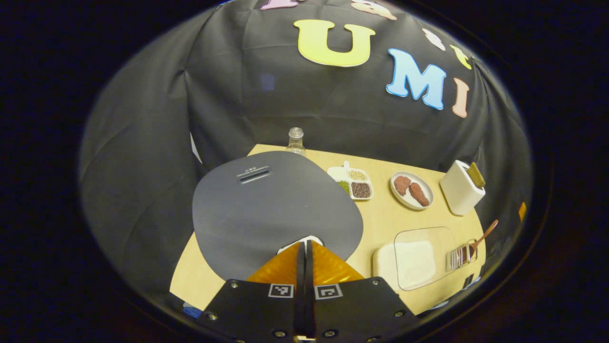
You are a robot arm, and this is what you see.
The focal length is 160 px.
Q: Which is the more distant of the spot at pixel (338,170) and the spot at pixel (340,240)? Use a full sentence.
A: Between the spot at pixel (338,170) and the spot at pixel (340,240), the one lying at greater depth is the spot at pixel (338,170).
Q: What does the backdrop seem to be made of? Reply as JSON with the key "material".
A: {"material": "fabric"}
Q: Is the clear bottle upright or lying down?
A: Upright
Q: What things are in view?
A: A table holds a large dark grey rounded object, a clear bottle, a divided dish of food, a plate of brown food, a white upright container, a white tub and a utensil, with colourful letters on a black backdrop behind.
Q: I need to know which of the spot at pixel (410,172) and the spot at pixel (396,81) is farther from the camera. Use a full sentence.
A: As for the spot at pixel (410,172) and the spot at pixel (396,81), the farther away is the spot at pixel (410,172).
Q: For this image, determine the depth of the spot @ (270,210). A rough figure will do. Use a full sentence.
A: From the lens, the spot @ (270,210) is about 19 cm away.
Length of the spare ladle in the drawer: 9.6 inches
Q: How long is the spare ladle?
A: 9.6 inches
